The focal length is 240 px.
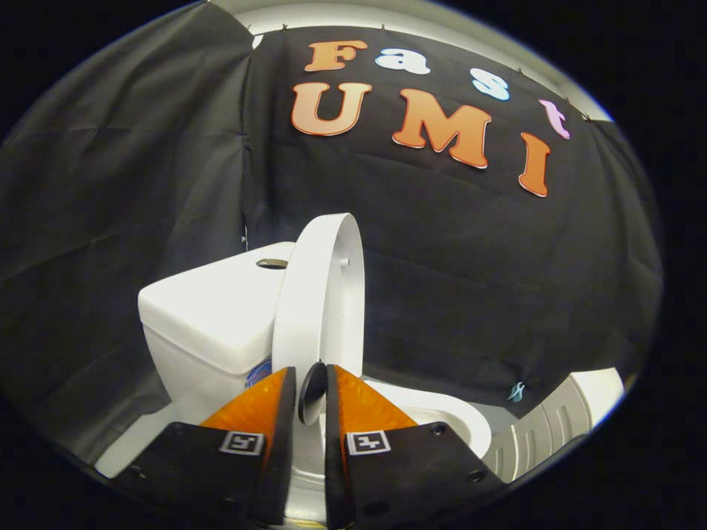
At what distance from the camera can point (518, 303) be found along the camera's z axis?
92.0 cm

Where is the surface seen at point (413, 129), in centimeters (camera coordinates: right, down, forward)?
(27.5, -64.5, 83.6)

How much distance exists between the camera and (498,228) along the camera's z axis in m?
0.876

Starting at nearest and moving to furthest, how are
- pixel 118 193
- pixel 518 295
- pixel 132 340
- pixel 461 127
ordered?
pixel 118 193 → pixel 132 340 → pixel 461 127 → pixel 518 295

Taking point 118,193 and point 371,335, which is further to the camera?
point 371,335

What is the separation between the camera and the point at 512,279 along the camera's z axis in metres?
0.906

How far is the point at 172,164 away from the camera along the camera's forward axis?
65.5 centimetres

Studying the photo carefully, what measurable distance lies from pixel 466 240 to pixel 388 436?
0.981 metres

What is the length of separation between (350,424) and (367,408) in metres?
0.015

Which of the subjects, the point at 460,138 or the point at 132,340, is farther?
the point at 460,138

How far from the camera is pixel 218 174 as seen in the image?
0.867 meters

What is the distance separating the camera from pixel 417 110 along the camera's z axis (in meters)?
0.802

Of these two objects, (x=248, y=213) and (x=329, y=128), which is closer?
(x=329, y=128)

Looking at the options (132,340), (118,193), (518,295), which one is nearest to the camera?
(118,193)

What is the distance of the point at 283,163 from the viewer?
97.5cm

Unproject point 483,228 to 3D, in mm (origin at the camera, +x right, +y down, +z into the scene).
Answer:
(545, -175, 891)

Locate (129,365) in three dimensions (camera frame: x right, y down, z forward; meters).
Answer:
(-0.843, 0.446, 0.543)

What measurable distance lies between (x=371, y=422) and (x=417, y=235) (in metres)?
0.928

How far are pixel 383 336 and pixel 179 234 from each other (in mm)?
1031

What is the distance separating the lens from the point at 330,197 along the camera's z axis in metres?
0.982

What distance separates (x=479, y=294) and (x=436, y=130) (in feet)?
2.653

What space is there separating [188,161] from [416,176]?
3.020ft

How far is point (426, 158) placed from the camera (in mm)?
865
